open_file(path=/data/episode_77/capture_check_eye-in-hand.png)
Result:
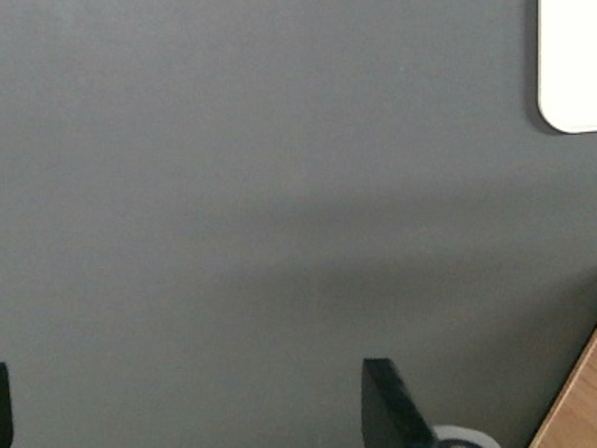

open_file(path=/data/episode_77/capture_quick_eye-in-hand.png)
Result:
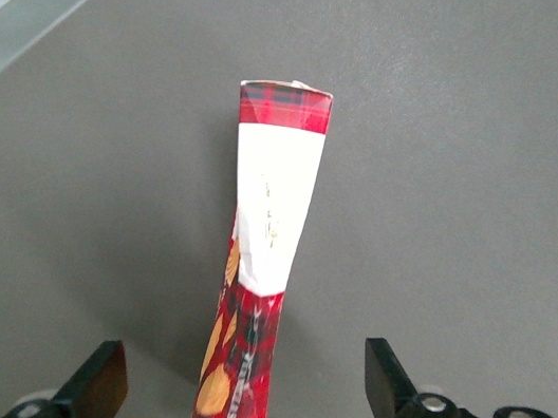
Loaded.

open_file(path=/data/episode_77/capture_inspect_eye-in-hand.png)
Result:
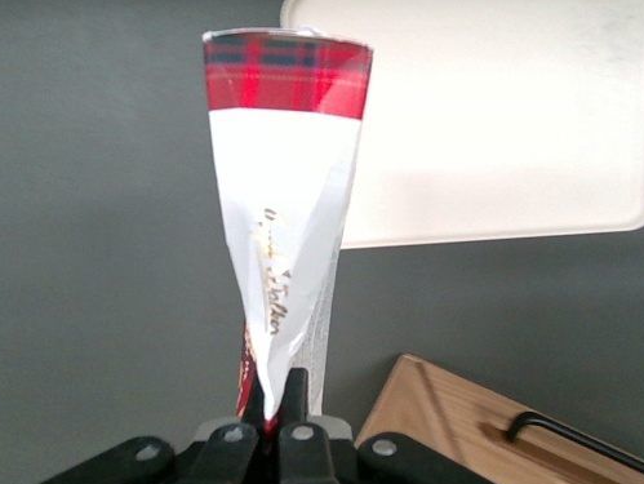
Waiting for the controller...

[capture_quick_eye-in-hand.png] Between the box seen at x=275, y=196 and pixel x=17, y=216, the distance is 8.5in.
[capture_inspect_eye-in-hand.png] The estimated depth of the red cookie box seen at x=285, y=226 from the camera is 5.1in.
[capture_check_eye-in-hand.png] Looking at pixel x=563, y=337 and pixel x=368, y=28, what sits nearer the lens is pixel x=368, y=28.
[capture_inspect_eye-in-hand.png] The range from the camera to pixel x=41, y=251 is 21.1in.
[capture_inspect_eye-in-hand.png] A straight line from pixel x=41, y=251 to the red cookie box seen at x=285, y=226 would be 19.8in long.
